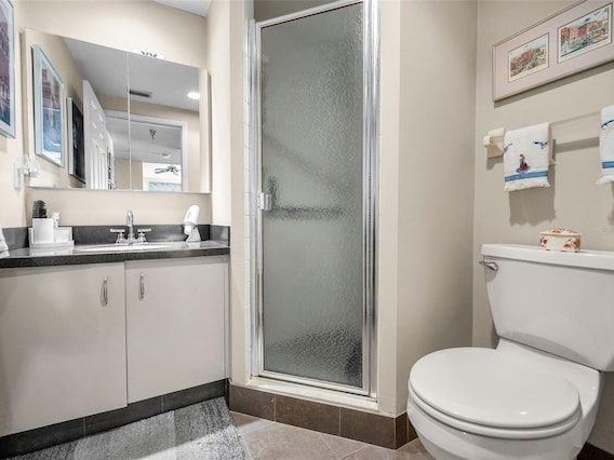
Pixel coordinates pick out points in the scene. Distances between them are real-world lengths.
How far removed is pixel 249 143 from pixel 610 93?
4.86 feet

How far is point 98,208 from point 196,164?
2.12 ft

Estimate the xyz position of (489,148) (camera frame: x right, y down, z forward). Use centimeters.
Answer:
(88, -39, 151)

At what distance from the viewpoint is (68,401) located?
4.16 ft

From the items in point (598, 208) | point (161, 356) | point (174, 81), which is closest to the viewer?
point (598, 208)

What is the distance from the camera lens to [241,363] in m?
1.55

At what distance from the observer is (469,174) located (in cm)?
160

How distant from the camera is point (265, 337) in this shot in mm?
1627

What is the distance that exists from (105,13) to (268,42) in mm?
1126

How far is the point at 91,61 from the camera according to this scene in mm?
1763

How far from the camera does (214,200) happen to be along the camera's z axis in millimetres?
2007

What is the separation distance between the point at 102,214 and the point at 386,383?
184 centimetres

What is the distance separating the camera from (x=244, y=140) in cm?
153

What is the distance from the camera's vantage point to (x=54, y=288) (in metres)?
1.22

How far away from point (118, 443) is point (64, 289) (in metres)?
0.72

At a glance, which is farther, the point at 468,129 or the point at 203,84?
the point at 203,84

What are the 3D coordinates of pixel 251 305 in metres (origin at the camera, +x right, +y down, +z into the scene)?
(-0.30, 0.40, 1.60)

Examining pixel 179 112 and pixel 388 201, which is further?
pixel 179 112

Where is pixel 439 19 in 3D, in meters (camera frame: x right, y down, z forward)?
(0.60, -0.96, 1.41)

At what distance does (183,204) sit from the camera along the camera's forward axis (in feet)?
6.73

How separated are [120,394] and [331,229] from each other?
4.11 feet

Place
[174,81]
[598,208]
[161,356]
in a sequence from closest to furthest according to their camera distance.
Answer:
1. [598,208]
2. [161,356]
3. [174,81]
